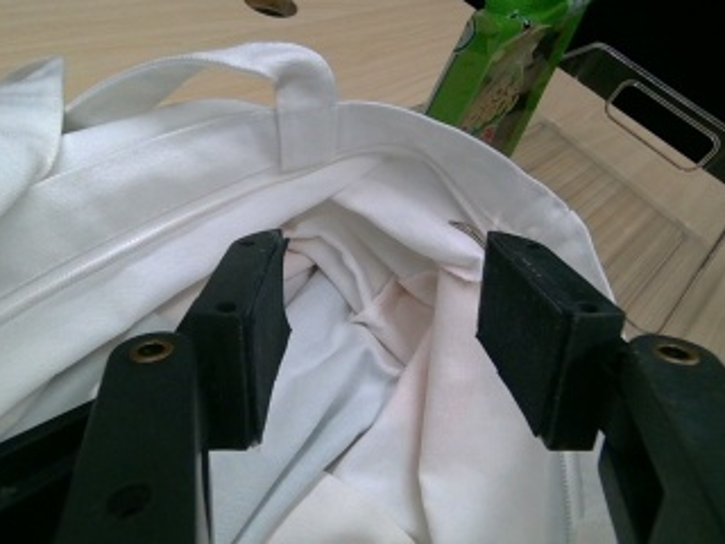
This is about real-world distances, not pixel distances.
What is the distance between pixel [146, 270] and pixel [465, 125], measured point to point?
Approximately 17.5 cm
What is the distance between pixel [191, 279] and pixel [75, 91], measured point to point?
Approximately 19.3 cm
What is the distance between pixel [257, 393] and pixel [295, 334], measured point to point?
Approximately 14.2 cm
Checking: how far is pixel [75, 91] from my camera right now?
Approximately 29.5 cm
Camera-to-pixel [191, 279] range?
Approximately 18.6 cm
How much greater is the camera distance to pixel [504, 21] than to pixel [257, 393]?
Approximately 12.6 cm
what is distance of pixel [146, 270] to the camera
Approximately 17.4 cm
